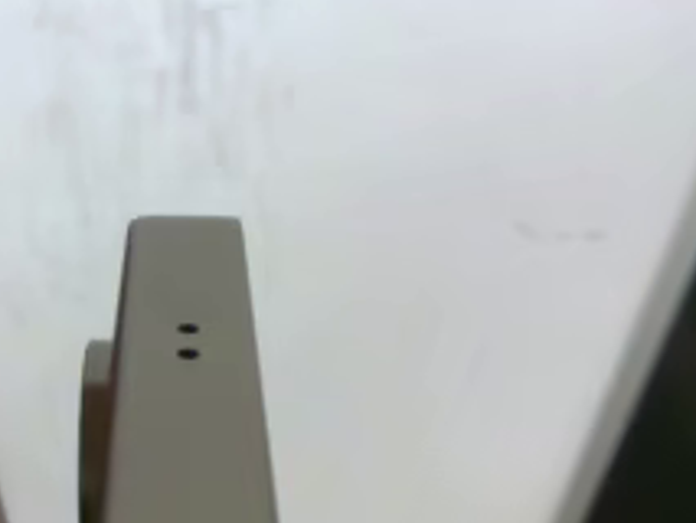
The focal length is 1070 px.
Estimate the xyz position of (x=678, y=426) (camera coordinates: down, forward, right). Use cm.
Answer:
(8.7, 57.2, 16.8)

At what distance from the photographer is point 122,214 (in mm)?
508

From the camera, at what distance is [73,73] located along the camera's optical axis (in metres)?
0.457

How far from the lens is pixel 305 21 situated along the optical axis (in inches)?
16.92

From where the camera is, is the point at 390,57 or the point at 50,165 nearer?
the point at 390,57

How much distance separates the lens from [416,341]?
546 millimetres

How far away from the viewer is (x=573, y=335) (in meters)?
0.532

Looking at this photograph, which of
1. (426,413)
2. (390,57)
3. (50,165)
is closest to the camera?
(390,57)

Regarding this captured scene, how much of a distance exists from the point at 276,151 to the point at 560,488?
27.2 cm

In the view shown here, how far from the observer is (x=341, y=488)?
639 mm

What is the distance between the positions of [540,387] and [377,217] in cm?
13.7

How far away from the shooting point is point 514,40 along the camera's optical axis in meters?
0.428

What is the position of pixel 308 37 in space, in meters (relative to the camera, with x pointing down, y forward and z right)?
(-0.087, 0.434, -0.017)

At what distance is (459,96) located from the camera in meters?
0.447

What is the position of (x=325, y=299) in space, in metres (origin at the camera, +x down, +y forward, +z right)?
(0.019, 0.531, -0.013)

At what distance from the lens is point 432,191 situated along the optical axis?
0.480m

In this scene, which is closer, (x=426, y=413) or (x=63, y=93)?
(x=63, y=93)

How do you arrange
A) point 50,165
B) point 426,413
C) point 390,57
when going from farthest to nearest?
point 426,413 > point 50,165 > point 390,57

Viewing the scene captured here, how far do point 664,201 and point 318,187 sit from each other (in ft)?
0.478

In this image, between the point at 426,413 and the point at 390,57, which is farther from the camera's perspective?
the point at 426,413

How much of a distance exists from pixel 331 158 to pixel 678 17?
14.4cm

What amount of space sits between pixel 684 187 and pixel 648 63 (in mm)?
63

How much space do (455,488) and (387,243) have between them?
192 mm
